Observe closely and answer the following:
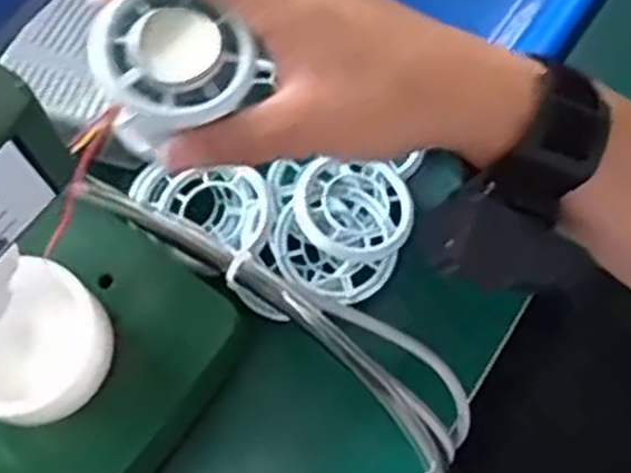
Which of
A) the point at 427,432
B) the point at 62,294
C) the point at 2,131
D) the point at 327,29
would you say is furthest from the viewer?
the point at 427,432

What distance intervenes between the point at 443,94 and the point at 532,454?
379mm

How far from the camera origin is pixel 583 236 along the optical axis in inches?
14.10

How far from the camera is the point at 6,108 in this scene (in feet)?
0.554

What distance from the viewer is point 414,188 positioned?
1.339ft

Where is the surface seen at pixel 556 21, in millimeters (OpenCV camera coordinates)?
(141, -126, 479)

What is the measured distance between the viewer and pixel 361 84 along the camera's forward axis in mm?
293

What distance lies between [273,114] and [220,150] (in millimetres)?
22

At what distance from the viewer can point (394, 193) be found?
1.334ft

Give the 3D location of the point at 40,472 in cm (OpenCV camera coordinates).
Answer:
(-10.9, 9.4, 34.3)

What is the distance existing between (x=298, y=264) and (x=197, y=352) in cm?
6.6

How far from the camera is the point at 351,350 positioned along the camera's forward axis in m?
0.355

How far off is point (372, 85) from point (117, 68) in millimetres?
89

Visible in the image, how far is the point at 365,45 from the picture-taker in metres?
0.289

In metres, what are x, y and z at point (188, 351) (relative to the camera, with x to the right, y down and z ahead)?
(-0.053, 0.048, 0.356)

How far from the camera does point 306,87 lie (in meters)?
0.293

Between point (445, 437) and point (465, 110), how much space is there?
15.2 cm

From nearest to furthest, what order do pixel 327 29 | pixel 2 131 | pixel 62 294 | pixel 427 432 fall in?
pixel 2 131 < pixel 327 29 < pixel 62 294 < pixel 427 432

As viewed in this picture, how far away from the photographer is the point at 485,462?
636 millimetres

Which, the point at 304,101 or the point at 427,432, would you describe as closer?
the point at 304,101

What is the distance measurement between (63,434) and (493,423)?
36.5cm

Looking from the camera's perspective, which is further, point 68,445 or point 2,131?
point 68,445

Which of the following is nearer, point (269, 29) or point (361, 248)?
point (269, 29)
